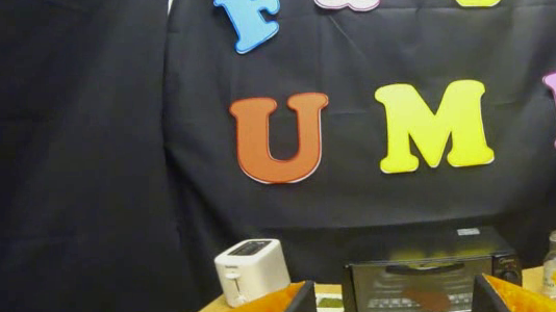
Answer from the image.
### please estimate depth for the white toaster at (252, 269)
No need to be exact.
722 mm

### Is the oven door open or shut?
Shut.

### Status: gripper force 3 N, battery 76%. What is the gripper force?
The gripper force is 3 N.

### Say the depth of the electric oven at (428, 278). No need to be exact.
508 mm

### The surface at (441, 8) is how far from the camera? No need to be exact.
868 mm

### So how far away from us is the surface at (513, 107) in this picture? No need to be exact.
761 mm

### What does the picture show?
A white toaster and a black toaster oven sit in front of a black cloth backdrop with large colorful letters on it.

